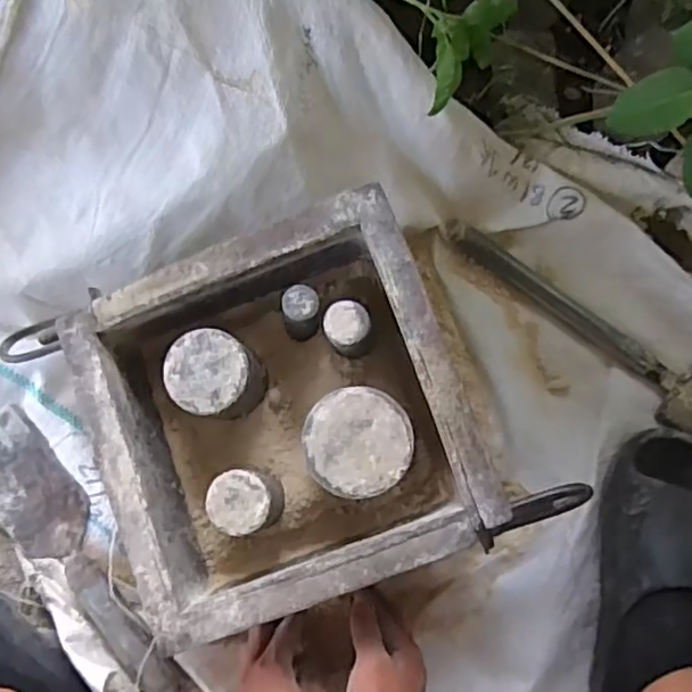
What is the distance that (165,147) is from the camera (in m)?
0.550

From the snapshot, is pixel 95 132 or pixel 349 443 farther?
pixel 95 132

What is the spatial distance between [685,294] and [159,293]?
40.3cm

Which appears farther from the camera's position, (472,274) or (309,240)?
(472,274)

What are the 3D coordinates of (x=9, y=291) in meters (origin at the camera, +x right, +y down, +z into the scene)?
(-0.274, -0.044, 0.585)

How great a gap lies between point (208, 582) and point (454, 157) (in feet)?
1.243

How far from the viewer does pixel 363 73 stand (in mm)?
531

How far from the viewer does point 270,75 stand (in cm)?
51.6

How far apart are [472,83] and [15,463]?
1.579ft

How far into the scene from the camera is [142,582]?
47.1 centimetres

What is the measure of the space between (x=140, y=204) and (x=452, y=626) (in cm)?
40.8

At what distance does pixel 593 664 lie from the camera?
1.783 ft

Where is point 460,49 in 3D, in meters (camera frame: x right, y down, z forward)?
(0.076, -0.197, 0.483)

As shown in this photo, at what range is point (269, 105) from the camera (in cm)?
52.6

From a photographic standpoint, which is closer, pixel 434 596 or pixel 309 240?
pixel 309 240

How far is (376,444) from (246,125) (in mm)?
253

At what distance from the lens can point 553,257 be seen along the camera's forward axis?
0.605m

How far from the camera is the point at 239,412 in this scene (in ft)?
1.798

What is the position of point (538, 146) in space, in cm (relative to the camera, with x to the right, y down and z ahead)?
(16.0, -16.6, 60.0)

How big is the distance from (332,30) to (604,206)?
0.252 meters

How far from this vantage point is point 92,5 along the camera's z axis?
0.502 m
